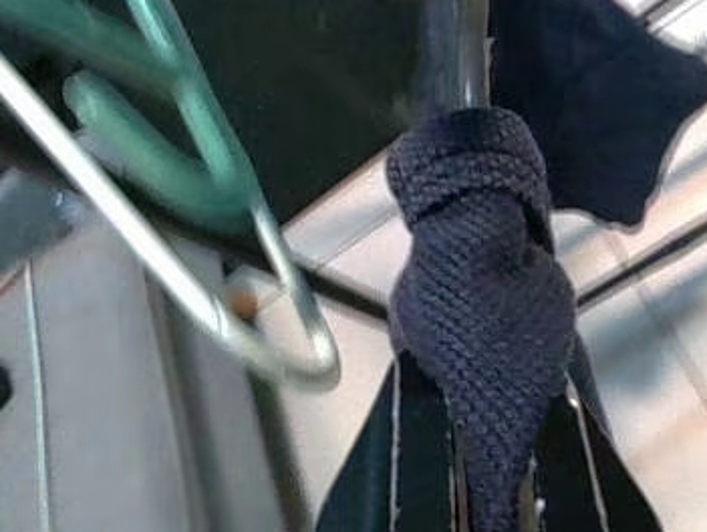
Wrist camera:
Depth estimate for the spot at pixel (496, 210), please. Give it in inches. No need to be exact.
About 4 in.

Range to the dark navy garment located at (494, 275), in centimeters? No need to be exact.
About 9 cm.

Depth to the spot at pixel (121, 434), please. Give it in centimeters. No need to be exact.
About 64 cm.

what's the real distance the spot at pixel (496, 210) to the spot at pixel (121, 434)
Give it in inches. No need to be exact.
About 23 in.

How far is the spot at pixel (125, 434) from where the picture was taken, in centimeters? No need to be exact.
About 64 cm.

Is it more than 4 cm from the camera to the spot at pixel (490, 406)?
Yes.

